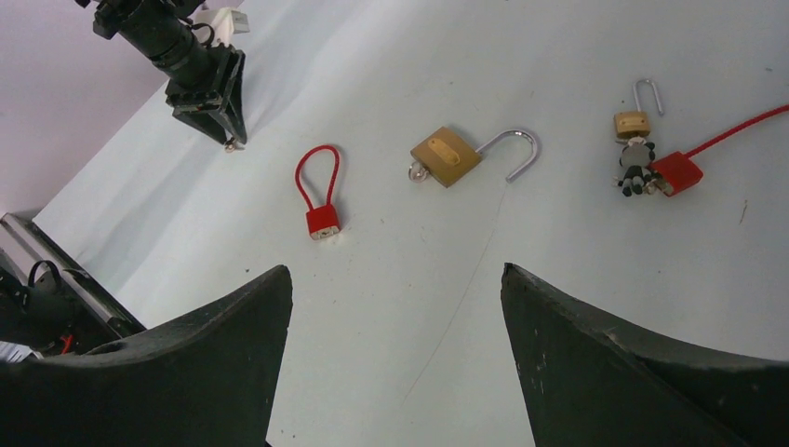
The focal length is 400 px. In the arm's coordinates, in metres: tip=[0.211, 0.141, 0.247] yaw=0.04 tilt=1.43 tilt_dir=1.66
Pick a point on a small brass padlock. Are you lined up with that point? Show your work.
Small brass padlock: pixel (632, 122)
Where the gripper would land, going straight down: (474, 380)
Offset right in the image ≈ 0.185 m
Offset up in the image ≈ 0.236 m
Image right, in the arm's axes = (cos(yaw), sin(yaw)) = (cos(0.04), sin(0.04)) = (0.999, 0.040)
Image up, in the arm's axes = (-sin(yaw), cos(yaw)) = (-0.040, 0.999)
Move = offset right × image right + offset up × image up = 0.185 × (0.999, 0.040) + 0.236 × (-0.040, 0.999) = (0.175, 0.243) m
Target = tip + move = (0.211, 0.141) + (0.175, 0.243) = (0.386, 0.384) m
Length of the move = √(0.175² + 0.243²) = 0.299 m
Lined up (within 0.02 m)? 0.299 ≥ 0.02, so no
